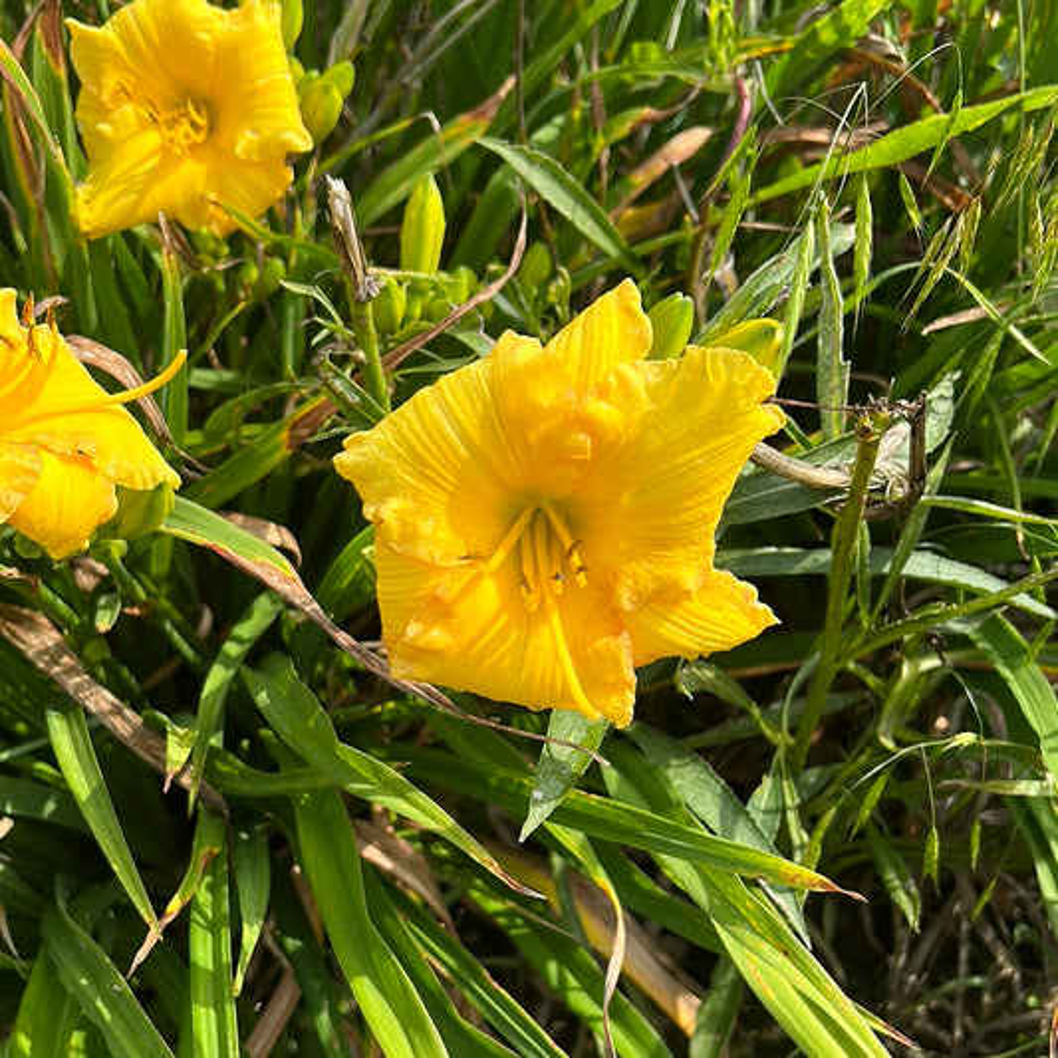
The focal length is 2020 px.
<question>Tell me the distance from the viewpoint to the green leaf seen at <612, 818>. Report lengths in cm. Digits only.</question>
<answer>49.6</answer>
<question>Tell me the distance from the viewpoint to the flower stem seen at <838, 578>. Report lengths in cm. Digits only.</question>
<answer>49.4</answer>
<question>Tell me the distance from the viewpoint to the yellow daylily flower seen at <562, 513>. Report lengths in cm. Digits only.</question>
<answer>45.4</answer>
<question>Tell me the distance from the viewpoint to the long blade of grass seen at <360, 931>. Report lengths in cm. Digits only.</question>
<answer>49.8</answer>
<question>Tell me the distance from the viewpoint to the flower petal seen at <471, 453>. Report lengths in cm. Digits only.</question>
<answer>43.9</answer>
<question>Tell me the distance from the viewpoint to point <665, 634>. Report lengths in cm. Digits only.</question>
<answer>45.4</answer>
